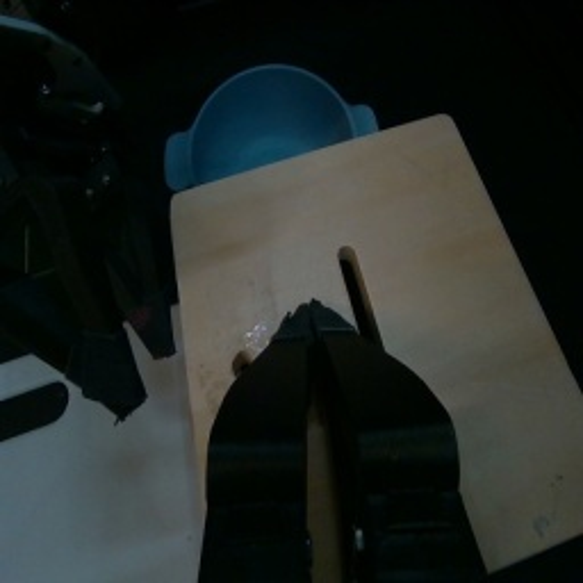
[INFO] the spot at pixel (413, 401) z distance from camera: 3.1 inches.
[INFO] the spot at pixel (290, 351) camera depth: 4.1 inches.
[INFO] viewer distance to the spot at pixel (324, 329): 4.6 inches.
[INFO] the spot at pixel (422, 518) z distance from camera: 2.7 inches.
[INFO] the spot at pixel (415, 420) distance from viewpoint: 3.0 inches.
[INFO] direct distance the spot at pixel (413, 401)–the spot at pixel (240, 397): 1.6 inches.
[INFO] direct distance the spot at pixel (324, 329)–the spot at pixel (415, 420): 1.8 inches.
